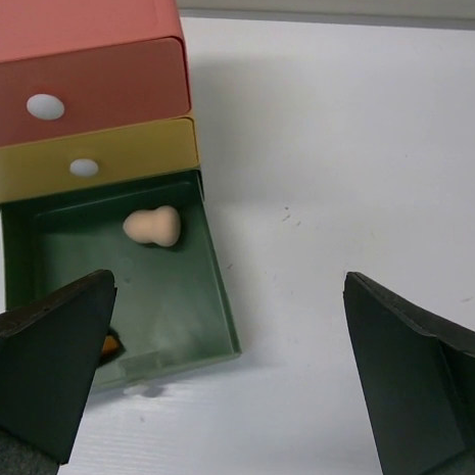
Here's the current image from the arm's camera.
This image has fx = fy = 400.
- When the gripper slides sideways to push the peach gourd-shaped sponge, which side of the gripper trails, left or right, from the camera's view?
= right
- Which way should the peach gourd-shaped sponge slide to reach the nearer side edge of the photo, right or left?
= left
